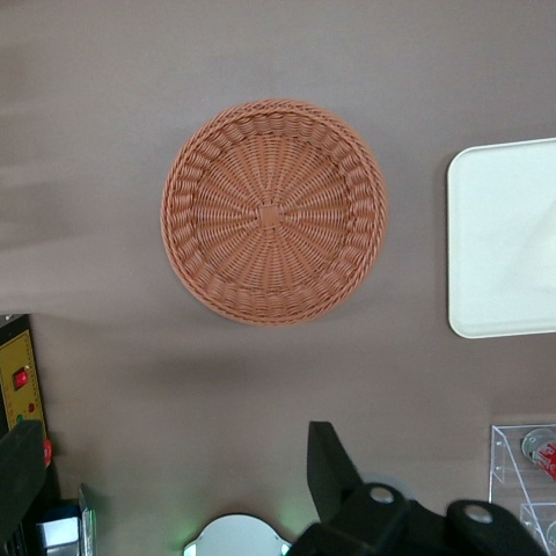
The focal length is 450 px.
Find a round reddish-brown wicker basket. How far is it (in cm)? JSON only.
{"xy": [275, 207], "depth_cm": 62.1}
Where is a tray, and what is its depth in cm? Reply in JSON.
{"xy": [506, 196], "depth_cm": 60.4}
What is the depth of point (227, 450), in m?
0.719
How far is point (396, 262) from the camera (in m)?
0.636
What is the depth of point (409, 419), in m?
0.681
